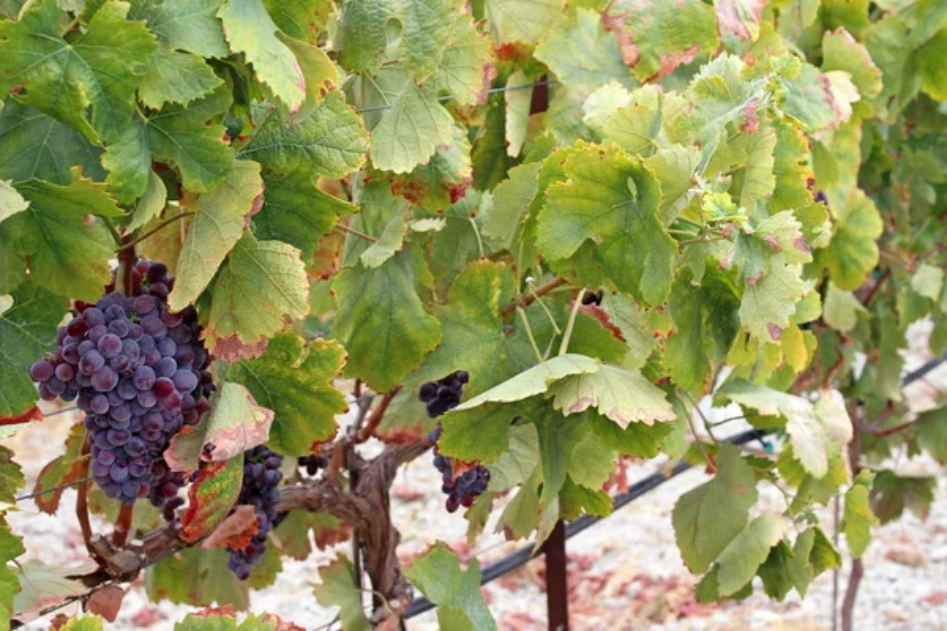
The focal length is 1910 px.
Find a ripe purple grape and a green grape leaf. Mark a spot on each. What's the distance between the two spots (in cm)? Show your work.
Ripe purple grape: at (128, 384), depth ~ 148.8 cm
Green grape leaf: at (610, 221), depth ~ 157.3 cm
Difference in the image plane ~ 40.4 cm
Depth difference = 157.3 - 148.8 = 8.5 cm
Total distance = sqrt(difference in the image plane**2 + depth difference**2) = sqrt(40.4**2 + 8.5**2) = 41.3 cm
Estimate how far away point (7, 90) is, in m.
1.361
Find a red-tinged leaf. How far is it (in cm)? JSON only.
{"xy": [221, 431], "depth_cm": 147.8}
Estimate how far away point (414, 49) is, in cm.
158.8
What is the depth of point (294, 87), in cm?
140.9
